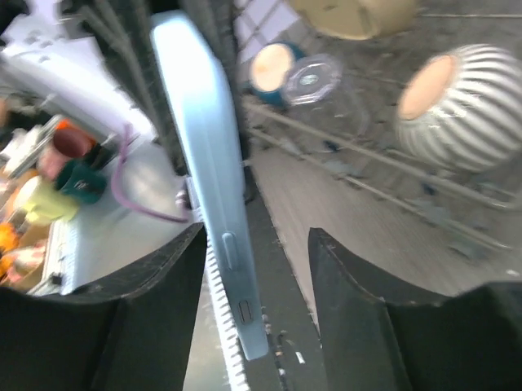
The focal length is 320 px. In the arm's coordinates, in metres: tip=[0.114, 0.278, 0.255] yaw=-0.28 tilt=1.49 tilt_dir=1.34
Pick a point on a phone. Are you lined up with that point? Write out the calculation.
Phone: at (208, 163)
Where the gripper would land if lowered straight down: (387, 329)
Gap right in the picture ≈ 0.029 m (measured in the arm's xy plane; from this camera angle, the point appears left of the landing spot)
Gap up in the picture ≈ -0.018 m (measured in the arm's xy plane; from this camera angle, the point appears above the landing spot)
Picture right, in the arm's axes = (cos(yaw), sin(yaw)) = (cos(-0.28), sin(-0.28)) = (0.961, -0.276)
Picture up, in the arm's axes = (-sin(yaw), cos(yaw)) = (0.276, 0.961)
Move = gap right * picture right + gap up * picture up = 0.029 * (0.961, -0.276) + (-0.018) * (0.276, 0.961) = (0.023, -0.025) m
Goal = tip + move = (0.114, 0.278) + (0.023, -0.025) = (0.137, 0.253) m
Distance to move = sqrt(0.023^2 + (-0.025)^2) = 0.034 m
Lined up (within 0.02 m)? 0.034 >= 0.02, so no
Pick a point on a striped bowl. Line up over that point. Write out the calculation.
Striped bowl: at (465, 106)
Where the gripper would land if lowered straight down: (387, 329)
Gap right in the picture ≈ 0.118 m
Gap up in the picture ≈ 0.116 m
Picture right, in the arm's axes = (cos(yaw), sin(yaw)) = (cos(-0.28), sin(-0.28)) = (0.961, -0.276)
Picture up, in the arm's axes = (-sin(yaw), cos(yaw)) = (0.276, 0.961)
Move = gap right * picture right + gap up * picture up = 0.118 * (0.961, -0.276) + 0.116 * (0.276, 0.961) = (0.145, 0.079) m
Goal = tip + move = (0.114, 0.278) + (0.145, 0.079) = (0.259, 0.357) m
Distance to move = sqrt(0.145^2 + 0.079^2) = 0.165 m
Already lined up (within 0.02 m)? 0.165 >= 0.02, so no
